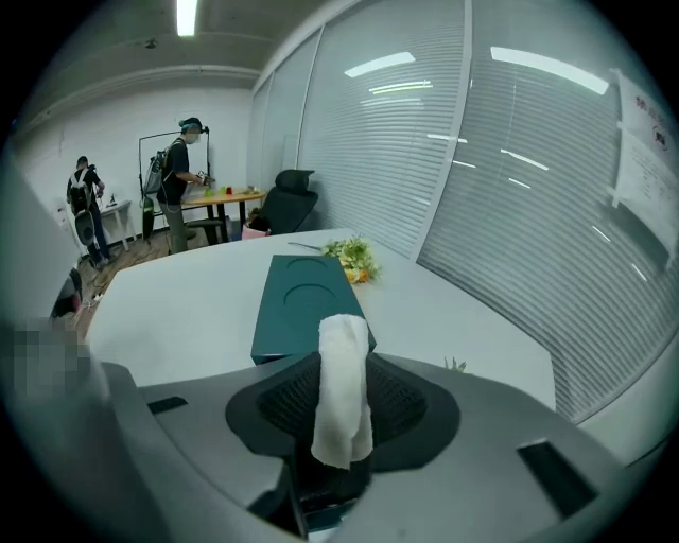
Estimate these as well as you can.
From where the camera is, is the small white rolled cloth at (342, 387) the more distant one compared to the box lid at (302, 302)?
=> No
Depth reading at point (405, 159)?
=> It's roughly 540 millimetres from the lens.
So how far away from us is point (285, 297) in this picture?
=> 242 millimetres or so.
quick check: point (291, 143) or point (292, 254) closer to cam?
=> Point (292, 254) is closest.
What's the depth to point (435, 187)?
=> 475 millimetres from the camera.
Figure out whether point (345, 124) or point (263, 229) is nearer the camera.
=> Point (345, 124), by the look of it.
How far does the box lid at (302, 302) sit from the small white rolled cloth at (342, 387)?
=> roughly 158 millimetres
Based on this photo, what's the distance between point (291, 143) and point (263, 229)?
=> approx 840 millimetres
